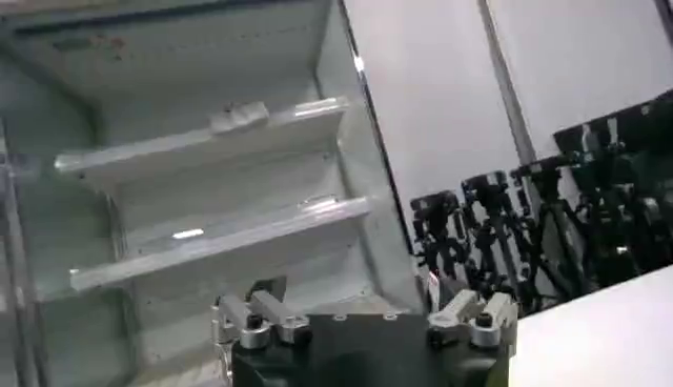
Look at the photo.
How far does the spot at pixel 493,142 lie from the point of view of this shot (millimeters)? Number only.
1869

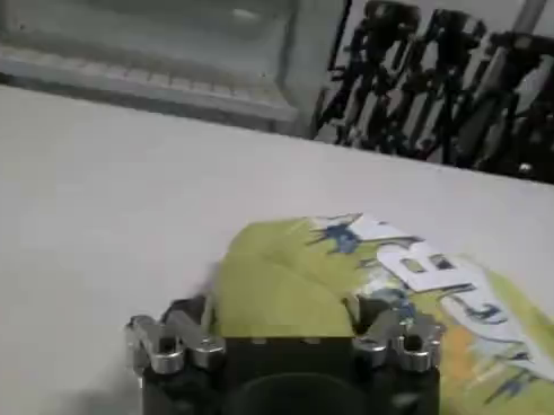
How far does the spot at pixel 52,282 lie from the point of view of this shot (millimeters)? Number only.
226

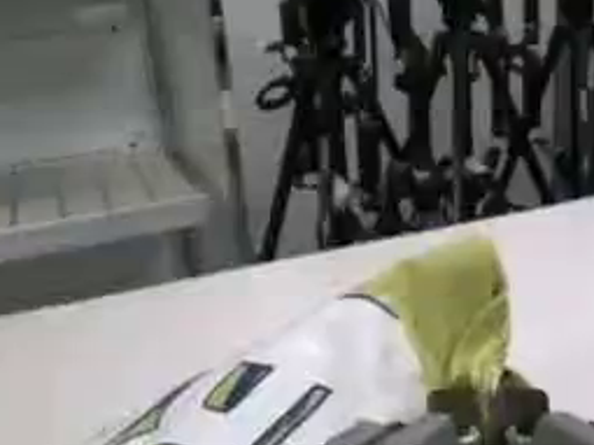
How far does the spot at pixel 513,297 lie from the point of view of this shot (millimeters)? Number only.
533

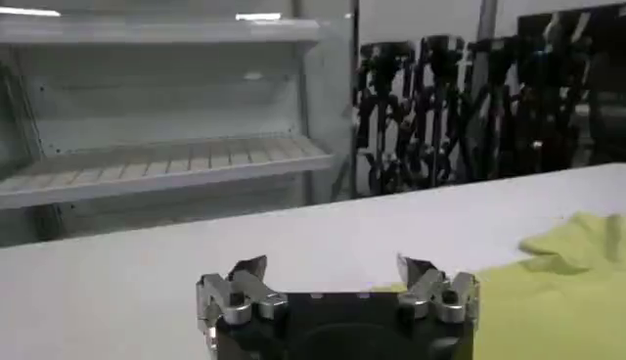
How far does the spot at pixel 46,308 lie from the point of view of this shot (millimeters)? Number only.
301

